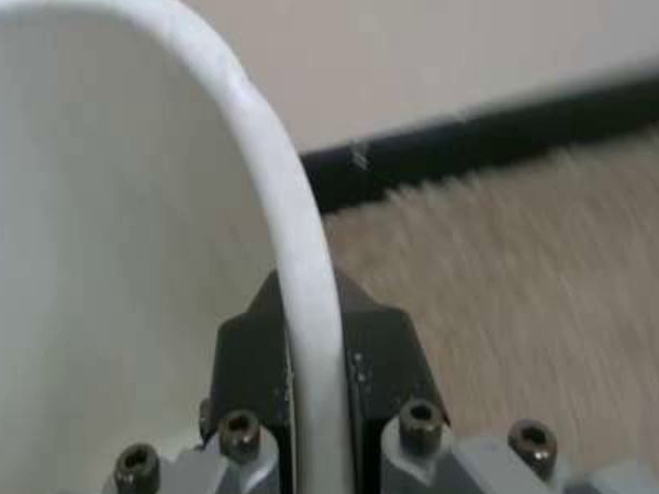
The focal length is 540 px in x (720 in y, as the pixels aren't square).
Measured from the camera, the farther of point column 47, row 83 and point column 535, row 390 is point column 535, row 390.
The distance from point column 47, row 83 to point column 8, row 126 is 2.3 cm.
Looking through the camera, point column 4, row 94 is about 17.4 cm away.
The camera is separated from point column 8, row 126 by 18.0 cm.
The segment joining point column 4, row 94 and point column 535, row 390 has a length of 29.4 cm.
